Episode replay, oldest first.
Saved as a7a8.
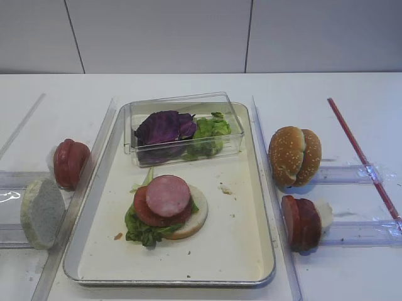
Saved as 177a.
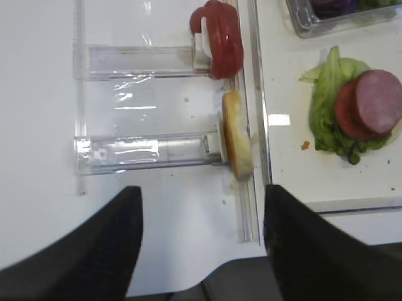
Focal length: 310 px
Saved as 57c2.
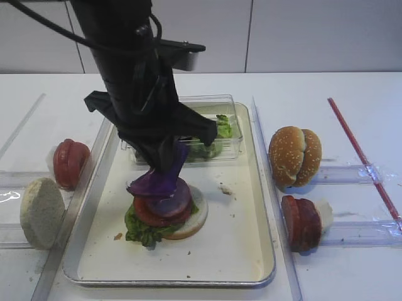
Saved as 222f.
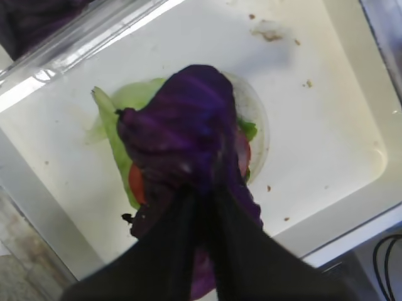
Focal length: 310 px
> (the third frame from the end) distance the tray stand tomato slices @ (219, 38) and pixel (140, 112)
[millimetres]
116 mm.
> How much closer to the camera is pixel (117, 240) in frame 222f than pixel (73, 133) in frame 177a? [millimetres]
91 mm.
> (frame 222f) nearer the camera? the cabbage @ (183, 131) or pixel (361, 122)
The cabbage @ (183, 131).
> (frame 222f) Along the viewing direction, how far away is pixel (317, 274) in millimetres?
61 mm.
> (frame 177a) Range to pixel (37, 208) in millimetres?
313 mm.
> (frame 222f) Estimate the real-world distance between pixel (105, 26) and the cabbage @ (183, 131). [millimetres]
121 mm.
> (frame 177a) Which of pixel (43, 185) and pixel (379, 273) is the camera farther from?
Pixel (43, 185).
